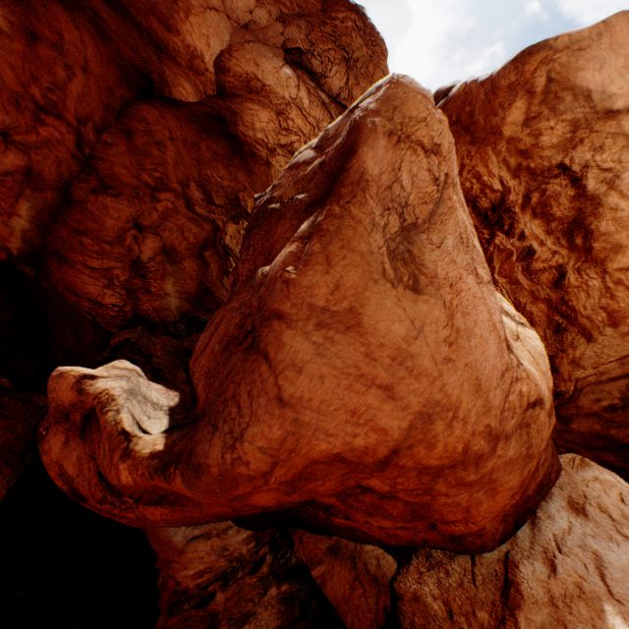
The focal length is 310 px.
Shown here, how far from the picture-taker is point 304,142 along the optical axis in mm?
14898

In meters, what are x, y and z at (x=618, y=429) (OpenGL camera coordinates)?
(13.19, -5.01, -13.64)

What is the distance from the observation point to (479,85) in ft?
53.0

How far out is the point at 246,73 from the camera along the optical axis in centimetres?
1390

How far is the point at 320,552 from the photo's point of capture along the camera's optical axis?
1031 centimetres

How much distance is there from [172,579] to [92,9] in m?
19.6

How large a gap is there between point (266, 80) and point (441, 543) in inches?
708

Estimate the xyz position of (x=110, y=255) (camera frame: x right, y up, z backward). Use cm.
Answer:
(-787, 230, -1214)

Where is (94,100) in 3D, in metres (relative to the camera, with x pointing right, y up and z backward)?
(-8.03, 7.81, -11.49)

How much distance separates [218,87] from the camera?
45.6 feet

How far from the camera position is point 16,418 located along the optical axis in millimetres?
12461

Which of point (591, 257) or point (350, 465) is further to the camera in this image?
point (591, 257)

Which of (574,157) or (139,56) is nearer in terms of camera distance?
(139,56)

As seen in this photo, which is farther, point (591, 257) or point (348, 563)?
point (591, 257)

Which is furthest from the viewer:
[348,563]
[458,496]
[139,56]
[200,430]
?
[139,56]

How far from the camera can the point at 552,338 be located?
48.9 ft

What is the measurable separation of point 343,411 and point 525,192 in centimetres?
1697

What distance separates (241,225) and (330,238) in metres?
11.0

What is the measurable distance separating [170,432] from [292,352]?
2.49 meters

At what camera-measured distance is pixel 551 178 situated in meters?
14.6

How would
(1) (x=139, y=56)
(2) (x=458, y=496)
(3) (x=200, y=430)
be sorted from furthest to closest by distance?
(1) (x=139, y=56) > (2) (x=458, y=496) > (3) (x=200, y=430)

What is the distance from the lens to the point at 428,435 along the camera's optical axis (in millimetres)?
4480

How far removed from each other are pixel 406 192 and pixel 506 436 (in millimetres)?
4652
